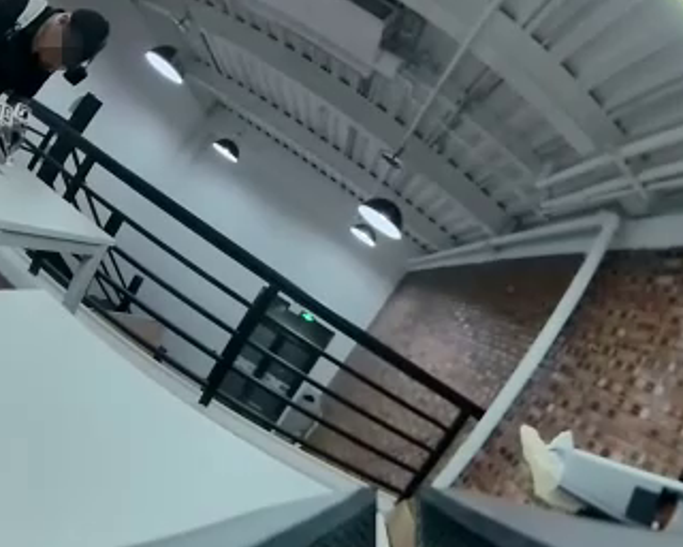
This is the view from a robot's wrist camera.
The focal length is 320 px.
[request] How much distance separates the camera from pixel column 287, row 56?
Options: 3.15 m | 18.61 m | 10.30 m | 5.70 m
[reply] 3.15 m
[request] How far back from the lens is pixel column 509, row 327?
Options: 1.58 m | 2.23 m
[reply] 2.23 m
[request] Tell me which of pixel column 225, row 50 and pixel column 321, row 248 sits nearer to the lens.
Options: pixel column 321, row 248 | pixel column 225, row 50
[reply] pixel column 225, row 50
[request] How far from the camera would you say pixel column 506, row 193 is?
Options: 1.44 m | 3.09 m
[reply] 3.09 m
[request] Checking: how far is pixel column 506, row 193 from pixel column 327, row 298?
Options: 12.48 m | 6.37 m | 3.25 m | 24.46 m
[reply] 3.25 m
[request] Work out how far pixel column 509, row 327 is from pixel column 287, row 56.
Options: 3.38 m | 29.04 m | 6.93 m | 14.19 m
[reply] 3.38 m
